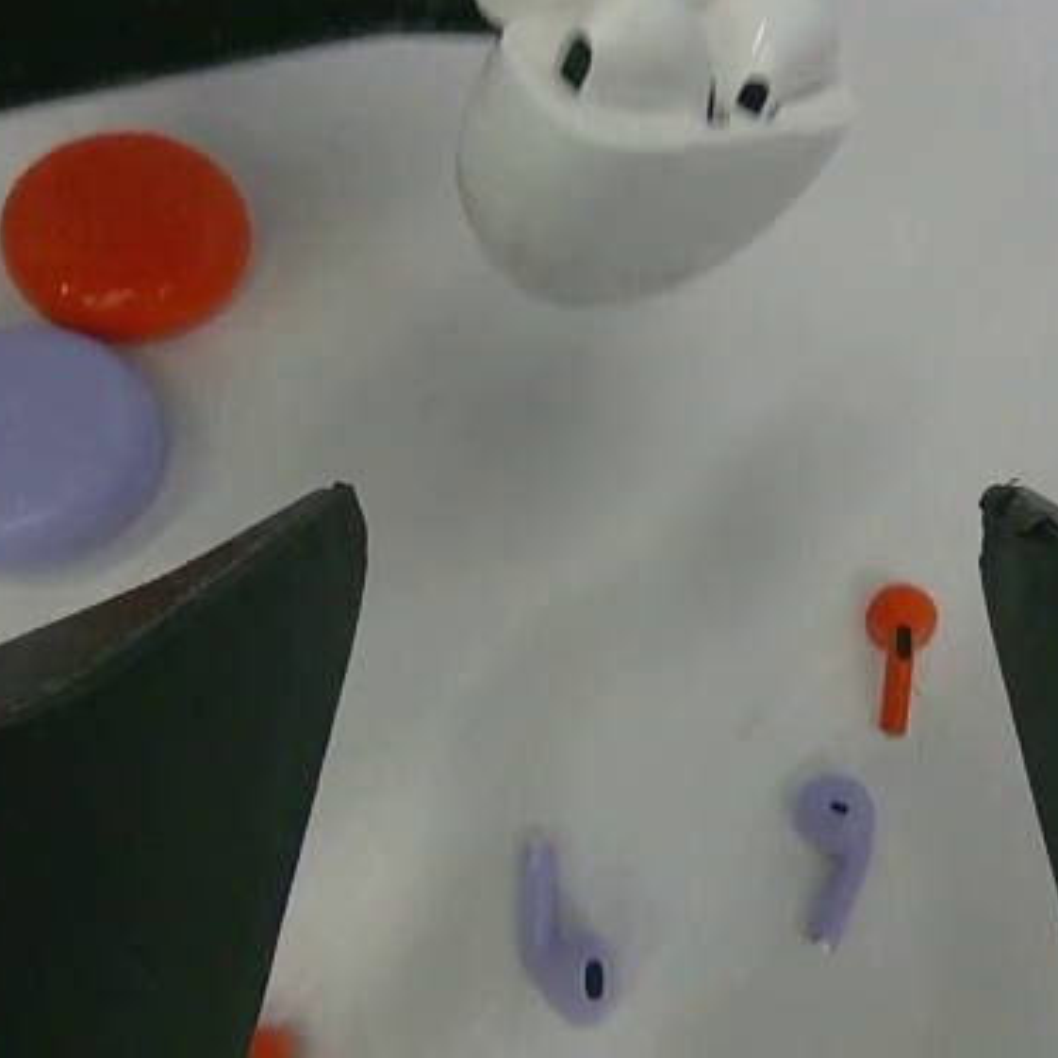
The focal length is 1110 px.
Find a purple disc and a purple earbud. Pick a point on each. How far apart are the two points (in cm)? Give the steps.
Purple disc: at (15, 456), depth ≈ 20.3 cm
Purple earbud: at (833, 816), depth ≈ 21.8 cm
Offset in the image plane ≈ 17.0 cm
Depth offset = 21.8 − 20.3 = 1.5 cm
Straight-line distance = √(offset in the image plane² + depth offset²) = √(17.0² + 1.5²) = 17.1 cm
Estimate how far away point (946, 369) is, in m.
0.286
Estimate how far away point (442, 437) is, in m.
0.245
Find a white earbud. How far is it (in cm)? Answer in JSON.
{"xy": [776, 46], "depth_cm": 11.4}
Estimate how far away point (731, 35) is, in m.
0.114
